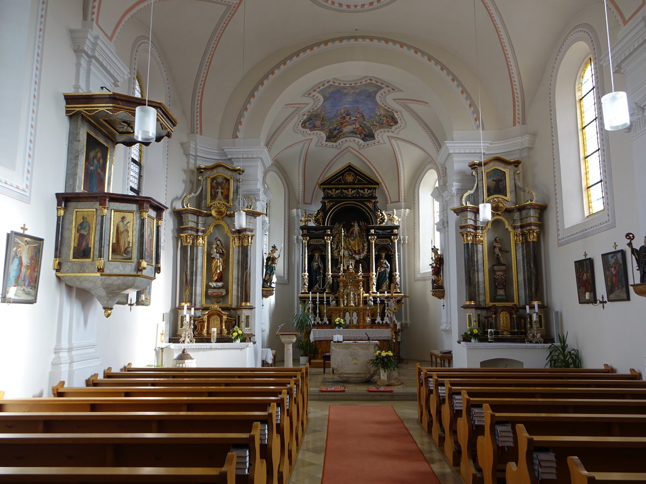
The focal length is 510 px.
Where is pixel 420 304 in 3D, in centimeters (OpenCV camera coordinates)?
(335, 214, 1770)

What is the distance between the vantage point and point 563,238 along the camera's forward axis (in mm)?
9867

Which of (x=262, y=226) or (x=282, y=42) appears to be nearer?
(x=282, y=42)

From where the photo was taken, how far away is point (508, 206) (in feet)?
36.6

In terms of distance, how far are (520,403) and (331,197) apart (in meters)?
14.6

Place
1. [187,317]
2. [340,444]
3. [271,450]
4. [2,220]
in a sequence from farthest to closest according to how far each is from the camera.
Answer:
[187,317], [340,444], [2,220], [271,450]

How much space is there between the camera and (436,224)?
47.3 ft

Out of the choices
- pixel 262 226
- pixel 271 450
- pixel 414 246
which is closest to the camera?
pixel 271 450

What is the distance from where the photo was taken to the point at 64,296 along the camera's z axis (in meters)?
6.23

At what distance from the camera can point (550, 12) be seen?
32.1 ft

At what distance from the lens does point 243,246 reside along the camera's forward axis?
11.6 metres

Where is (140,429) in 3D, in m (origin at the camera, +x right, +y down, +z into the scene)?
(-1.40, 1.43, 3.93)

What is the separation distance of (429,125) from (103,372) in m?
10.9

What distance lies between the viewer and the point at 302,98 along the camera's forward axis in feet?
46.4

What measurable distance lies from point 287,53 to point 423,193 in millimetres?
7940

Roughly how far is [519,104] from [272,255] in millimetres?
7637

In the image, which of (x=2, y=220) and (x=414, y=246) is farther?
(x=414, y=246)

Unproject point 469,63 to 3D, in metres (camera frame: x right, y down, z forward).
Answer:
(3.40, -4.15, 11.95)

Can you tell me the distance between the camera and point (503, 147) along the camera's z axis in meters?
11.6

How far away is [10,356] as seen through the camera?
5.33 meters

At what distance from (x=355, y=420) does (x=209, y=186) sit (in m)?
6.33

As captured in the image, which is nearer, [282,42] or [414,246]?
[282,42]

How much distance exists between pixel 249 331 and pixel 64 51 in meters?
6.65
